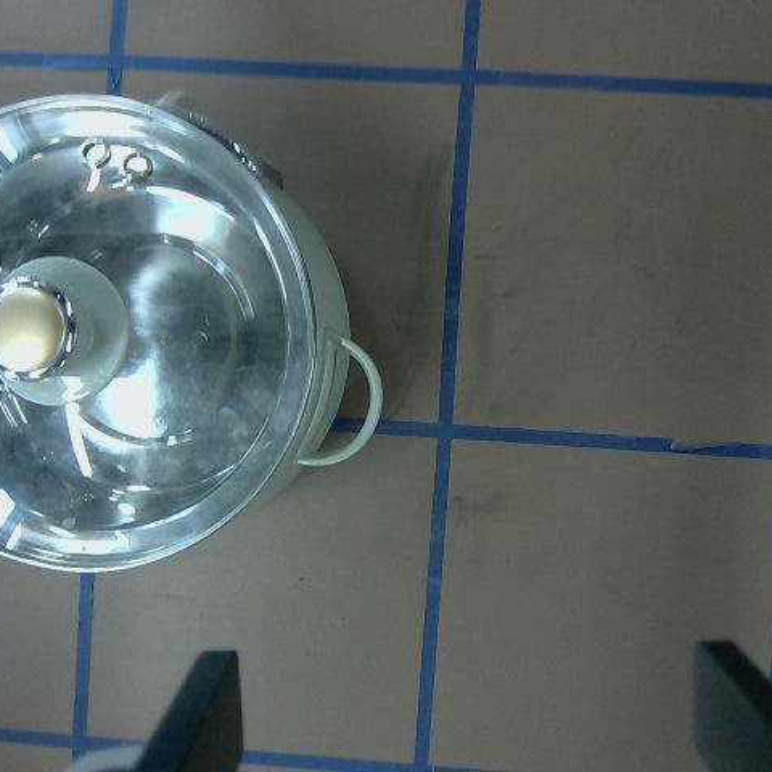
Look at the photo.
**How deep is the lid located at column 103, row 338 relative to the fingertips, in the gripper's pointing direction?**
0.192 m along the approach axis.

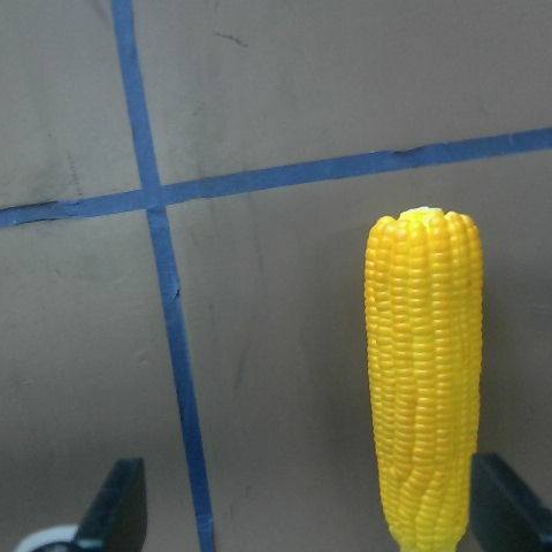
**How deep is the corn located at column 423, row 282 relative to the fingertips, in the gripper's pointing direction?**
0.068 m along the approach axis.

